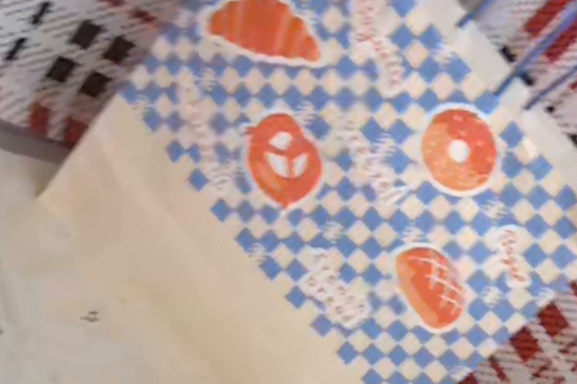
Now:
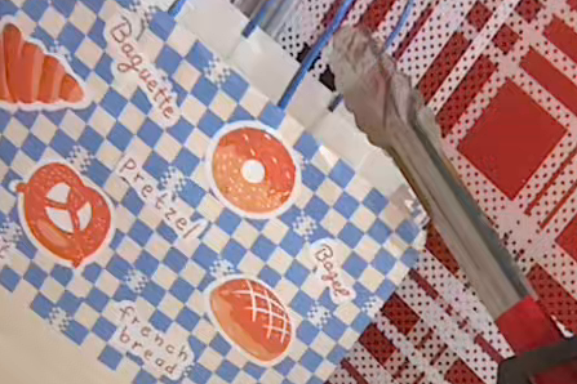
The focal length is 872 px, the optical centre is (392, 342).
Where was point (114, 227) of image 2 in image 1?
[323, 180]
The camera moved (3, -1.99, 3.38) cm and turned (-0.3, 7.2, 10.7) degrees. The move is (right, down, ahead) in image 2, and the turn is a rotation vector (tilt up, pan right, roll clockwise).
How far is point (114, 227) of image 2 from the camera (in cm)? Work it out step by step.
Match in image 1: (323, 180)
Lens distortion: small, but non-square pixels can throw off triangulation
Estimated depth ~ 48.2 cm
